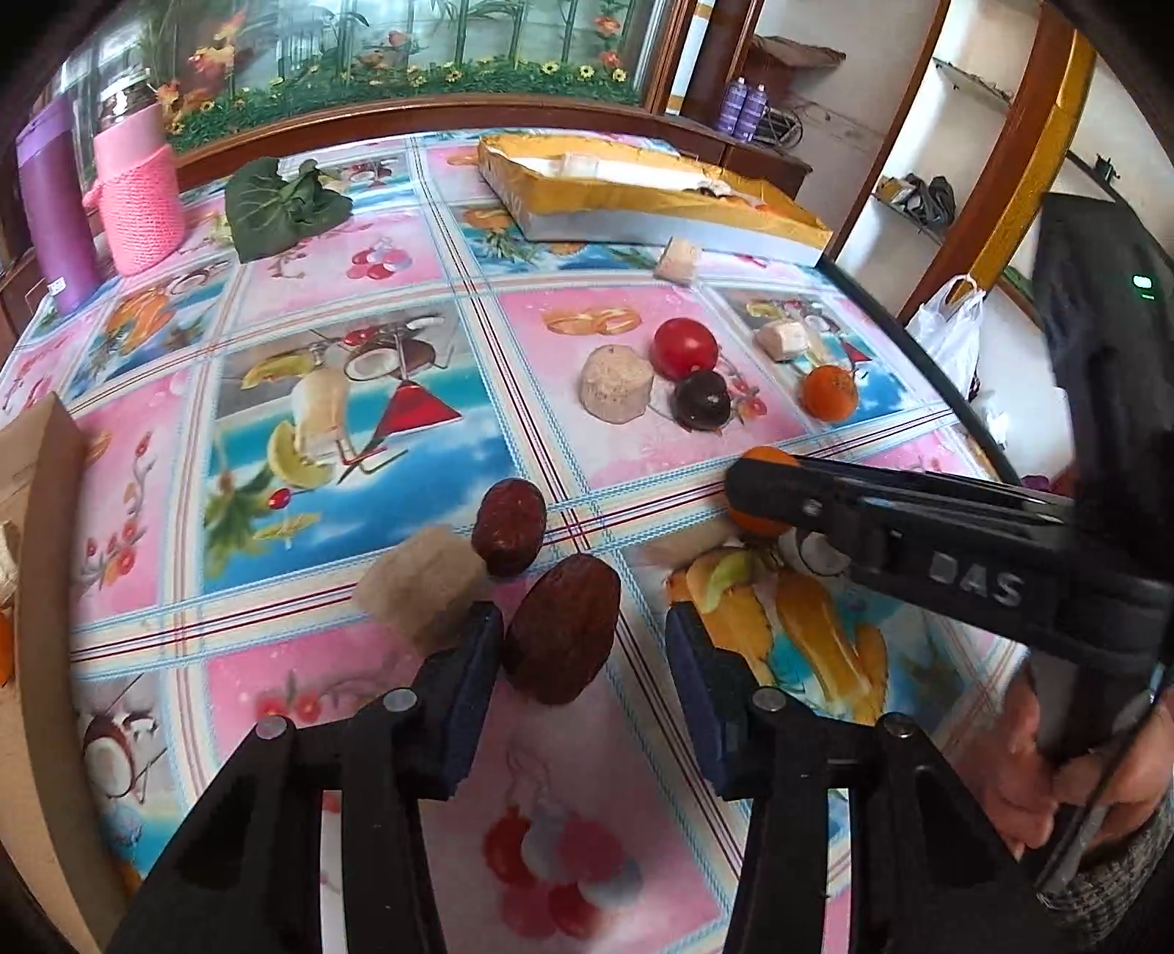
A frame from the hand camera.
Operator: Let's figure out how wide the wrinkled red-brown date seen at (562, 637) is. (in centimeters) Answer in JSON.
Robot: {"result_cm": 2.7}
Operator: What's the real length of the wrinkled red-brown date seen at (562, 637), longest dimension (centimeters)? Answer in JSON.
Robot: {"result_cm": 4.3}
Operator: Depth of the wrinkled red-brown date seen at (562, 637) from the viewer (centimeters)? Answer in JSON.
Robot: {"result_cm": 10.8}
